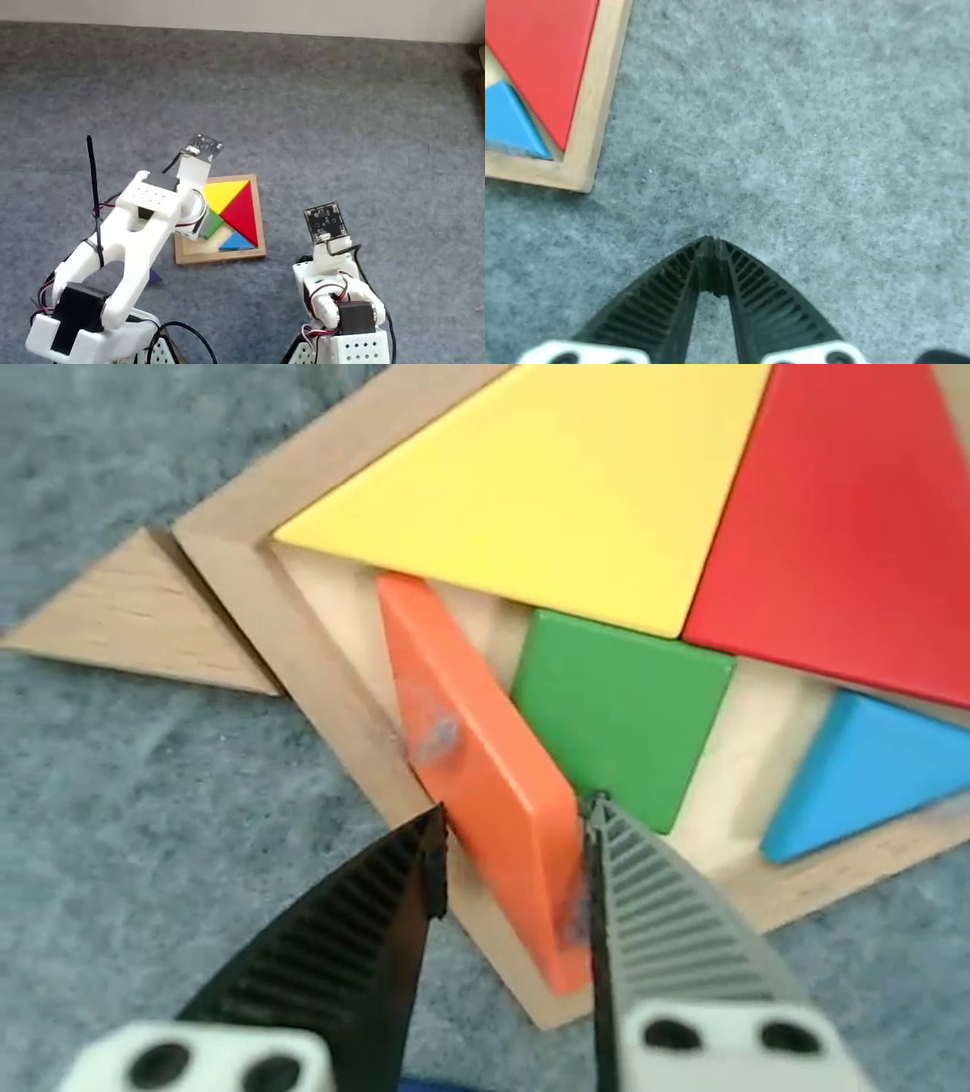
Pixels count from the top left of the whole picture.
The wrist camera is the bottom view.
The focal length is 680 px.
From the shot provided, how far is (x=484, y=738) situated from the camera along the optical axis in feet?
0.34

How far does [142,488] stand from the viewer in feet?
0.38

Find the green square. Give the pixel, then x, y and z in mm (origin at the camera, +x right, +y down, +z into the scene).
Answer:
(622, 706), at (23, -4, 115)

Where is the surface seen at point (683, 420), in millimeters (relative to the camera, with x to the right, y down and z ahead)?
(29, -45, 100)

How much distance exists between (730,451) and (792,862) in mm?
76

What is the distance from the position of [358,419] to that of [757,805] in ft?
0.32

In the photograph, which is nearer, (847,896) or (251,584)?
(251,584)

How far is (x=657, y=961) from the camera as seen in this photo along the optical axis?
3.40 inches

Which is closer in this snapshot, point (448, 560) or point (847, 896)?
point (448, 560)

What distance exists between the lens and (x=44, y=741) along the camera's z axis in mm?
131

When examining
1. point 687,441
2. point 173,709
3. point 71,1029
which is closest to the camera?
point 687,441

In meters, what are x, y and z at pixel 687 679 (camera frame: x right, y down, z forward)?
(0.033, -0.008, 0.113)

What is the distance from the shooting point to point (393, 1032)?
9.8cm

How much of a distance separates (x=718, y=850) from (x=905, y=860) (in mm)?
32

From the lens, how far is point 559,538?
4.18 inches

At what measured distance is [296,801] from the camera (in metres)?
0.13

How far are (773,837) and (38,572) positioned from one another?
141 millimetres

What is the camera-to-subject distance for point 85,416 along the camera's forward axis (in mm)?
111

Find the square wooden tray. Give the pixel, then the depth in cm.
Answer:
(243,561), 11.0 cm
